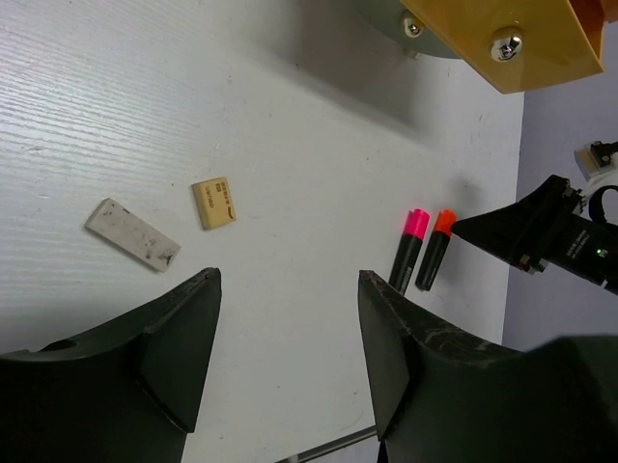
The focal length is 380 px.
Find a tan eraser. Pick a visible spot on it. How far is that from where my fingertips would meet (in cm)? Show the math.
Where the fingertips would meet: at (288, 278), depth ≈ 14.9 cm
Tan eraser: at (213, 198), depth ≈ 26.1 cm
Forward = object depth − fingertip depth = 26.1 − 14.9 = 11.2 cm
Right of the fingertips ≈ -5.5 cm
Down from the fingertips ≈ -4.2 cm
Straight-line distance = √(forward² + right² + down²) = √(11.2² + (-5.5)² + (-4.2)²) = 13.2 cm
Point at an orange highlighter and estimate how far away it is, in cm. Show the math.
Position in the image: (440, 235)
Edge pixels: (422, 290), (449, 210)
Size in the image = √((449 − 422)² + (290 − 210)²) = 84 px
Real size ≈ 10.9 cm
Distance = focal length × real size / size in the image = 380 × 10.9 / 84 = 49.3 cm
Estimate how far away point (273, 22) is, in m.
0.300
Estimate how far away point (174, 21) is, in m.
0.248
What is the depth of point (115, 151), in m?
0.228
